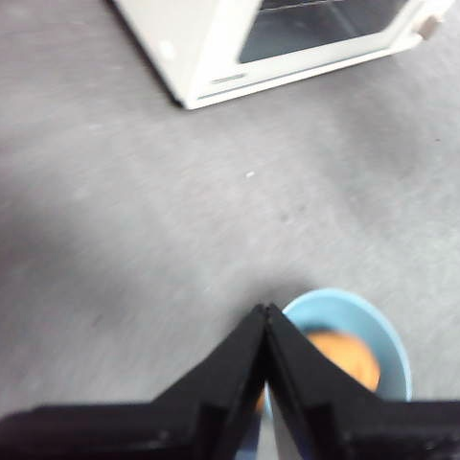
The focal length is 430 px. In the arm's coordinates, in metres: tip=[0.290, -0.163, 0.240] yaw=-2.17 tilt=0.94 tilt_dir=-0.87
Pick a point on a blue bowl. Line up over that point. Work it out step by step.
Blue bowl: pixel (322, 309)
Where the gripper would land: (159, 429)
Offset right in the picture ~ 0.114 m
Offset up in the picture ~ 0.088 m
Picture right, in the arm's axes = (cos(yaw), sin(yaw)) = (cos(-2.17), sin(-2.17)) = (-0.564, -0.826)
Picture up, in the arm's axes = (-sin(yaw), cos(yaw)) = (0.826, -0.564)
Move = offset right * picture right + offset up * picture up = 0.114 * (-0.564, -0.826) + 0.088 * (0.826, -0.564) = (0.008, -0.144) m
New position = tip + move = (0.290, -0.163) + (0.008, -0.144) = (0.298, -0.307) m
Distance to move = sqrt(0.008**2 + (-0.144)**2) = 0.144 m
Lined up already (within 0.02 m)? 0.144 >= 0.02, so no
